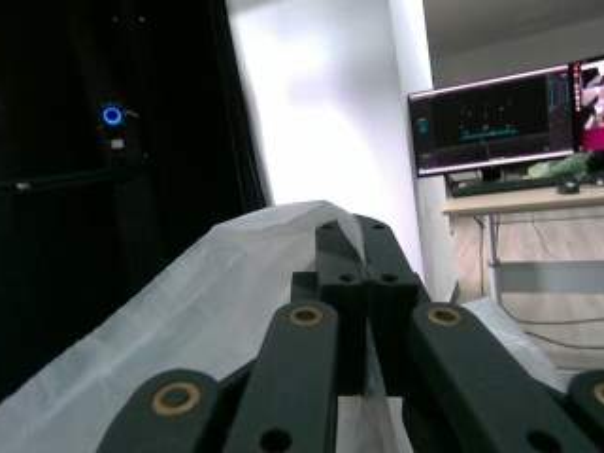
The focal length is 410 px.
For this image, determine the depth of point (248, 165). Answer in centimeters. 171
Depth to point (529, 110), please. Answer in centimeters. 159
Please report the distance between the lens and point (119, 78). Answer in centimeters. 158
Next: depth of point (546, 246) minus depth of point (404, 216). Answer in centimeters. 123
